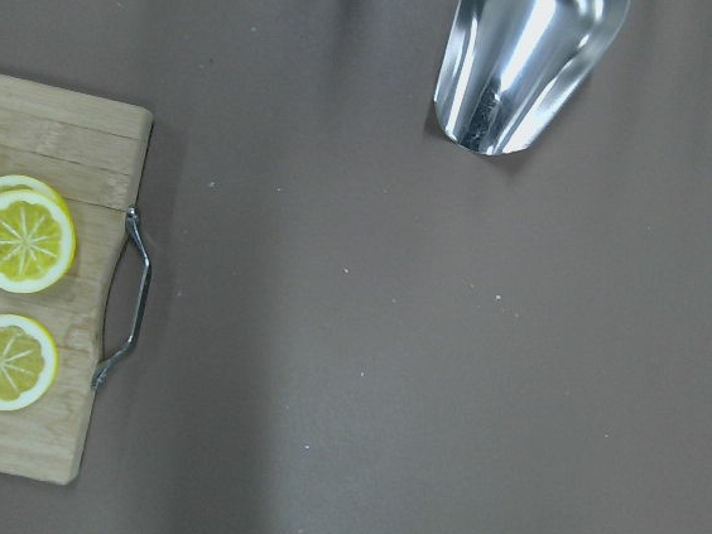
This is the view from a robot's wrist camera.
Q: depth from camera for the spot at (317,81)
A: about 37.7 cm
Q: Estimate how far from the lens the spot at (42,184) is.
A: about 35.1 cm
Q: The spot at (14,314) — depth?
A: about 36.0 cm
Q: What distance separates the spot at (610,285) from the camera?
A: about 38.8 cm
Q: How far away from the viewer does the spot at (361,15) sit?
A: about 37.5 cm
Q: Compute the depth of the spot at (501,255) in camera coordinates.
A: about 38.5 cm
